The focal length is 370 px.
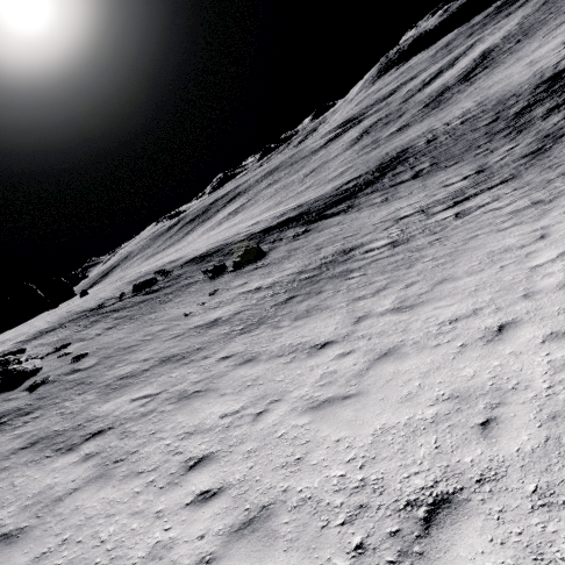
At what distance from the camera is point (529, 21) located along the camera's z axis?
56.7 m

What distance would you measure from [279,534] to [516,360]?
4217mm

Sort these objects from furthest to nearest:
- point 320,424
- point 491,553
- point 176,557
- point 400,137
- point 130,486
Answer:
point 400,137, point 130,486, point 320,424, point 176,557, point 491,553

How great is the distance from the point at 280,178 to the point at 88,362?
70.2 m

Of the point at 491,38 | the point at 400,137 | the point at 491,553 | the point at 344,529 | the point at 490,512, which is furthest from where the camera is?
the point at 491,38

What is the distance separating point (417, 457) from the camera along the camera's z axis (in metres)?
4.31

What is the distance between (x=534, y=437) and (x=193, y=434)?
586cm

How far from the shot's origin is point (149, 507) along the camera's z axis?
217 inches

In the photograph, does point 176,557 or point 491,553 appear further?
point 176,557

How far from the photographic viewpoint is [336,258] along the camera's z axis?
18856mm

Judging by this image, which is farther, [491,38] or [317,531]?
[491,38]

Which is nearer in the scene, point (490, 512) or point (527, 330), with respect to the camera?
point (490, 512)

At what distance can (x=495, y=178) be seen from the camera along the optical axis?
19.8m

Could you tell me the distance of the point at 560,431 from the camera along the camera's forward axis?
3.77 m

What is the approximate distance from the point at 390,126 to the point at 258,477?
61.2 m

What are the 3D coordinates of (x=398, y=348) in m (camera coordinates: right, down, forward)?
(2.41, 1.37, 7.49)

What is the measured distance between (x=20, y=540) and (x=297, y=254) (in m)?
18.8

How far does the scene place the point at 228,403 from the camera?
8.02 meters

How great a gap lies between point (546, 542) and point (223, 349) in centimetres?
993

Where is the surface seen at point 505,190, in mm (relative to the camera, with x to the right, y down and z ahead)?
(10547, -4314, 17456)

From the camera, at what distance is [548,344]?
543 cm

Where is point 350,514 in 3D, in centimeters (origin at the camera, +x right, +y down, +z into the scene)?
(76, 259, 389)

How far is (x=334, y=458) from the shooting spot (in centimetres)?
492
